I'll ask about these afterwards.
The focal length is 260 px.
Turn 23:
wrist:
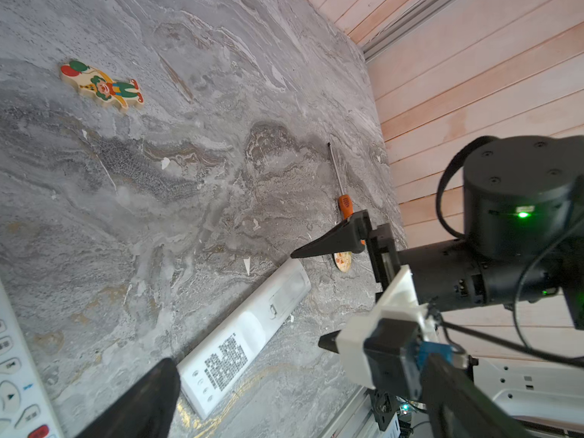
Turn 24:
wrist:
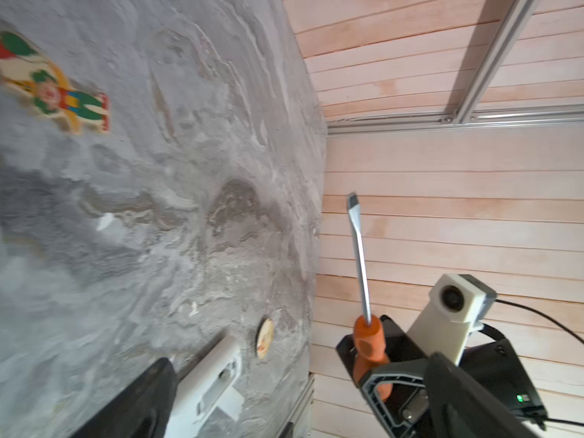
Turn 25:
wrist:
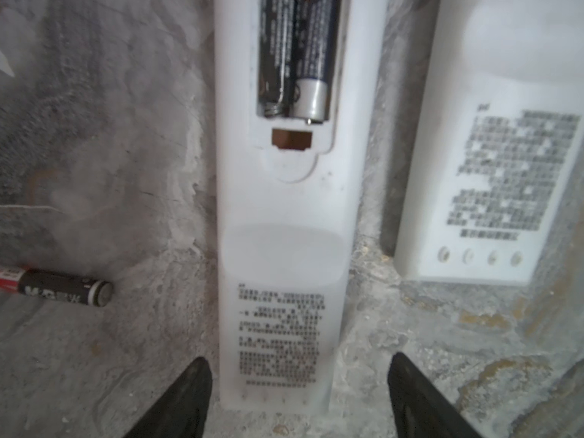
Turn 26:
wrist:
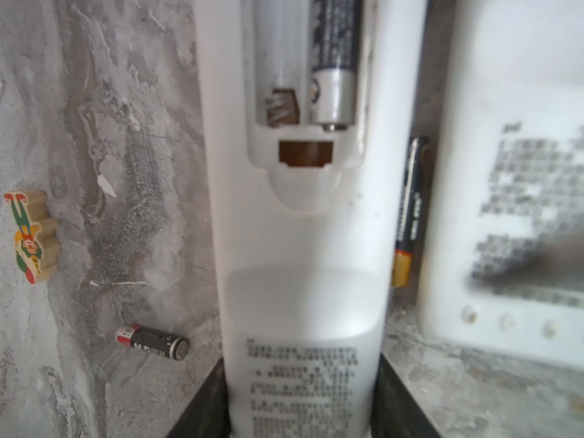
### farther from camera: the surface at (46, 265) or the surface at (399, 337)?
The surface at (46, 265).

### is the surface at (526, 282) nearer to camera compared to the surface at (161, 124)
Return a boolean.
True

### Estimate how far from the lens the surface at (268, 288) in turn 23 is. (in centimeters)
28.8 cm.

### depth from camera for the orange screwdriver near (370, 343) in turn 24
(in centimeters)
17.3 cm.

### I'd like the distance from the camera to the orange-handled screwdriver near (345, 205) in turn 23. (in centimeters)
46.3 cm.

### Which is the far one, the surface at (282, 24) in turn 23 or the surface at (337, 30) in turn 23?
The surface at (337, 30) in turn 23.

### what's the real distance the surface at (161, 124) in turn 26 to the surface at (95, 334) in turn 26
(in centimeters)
14.3 cm.

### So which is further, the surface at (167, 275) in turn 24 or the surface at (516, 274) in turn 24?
The surface at (516, 274) in turn 24.

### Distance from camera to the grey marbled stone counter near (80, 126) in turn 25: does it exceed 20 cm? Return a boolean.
False

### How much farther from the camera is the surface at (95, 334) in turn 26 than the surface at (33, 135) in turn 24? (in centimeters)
3.4 cm.

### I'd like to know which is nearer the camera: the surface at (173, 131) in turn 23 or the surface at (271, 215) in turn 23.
The surface at (173, 131) in turn 23.

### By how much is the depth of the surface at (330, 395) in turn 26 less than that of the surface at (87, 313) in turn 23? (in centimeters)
11.9 cm.

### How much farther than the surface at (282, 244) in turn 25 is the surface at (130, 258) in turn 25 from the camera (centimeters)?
2.4 cm.

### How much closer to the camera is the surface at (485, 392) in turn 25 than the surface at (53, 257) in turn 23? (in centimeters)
5.8 cm.

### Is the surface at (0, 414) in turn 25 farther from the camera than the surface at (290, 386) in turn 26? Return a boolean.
True

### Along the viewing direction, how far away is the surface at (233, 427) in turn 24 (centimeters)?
33.4 cm.

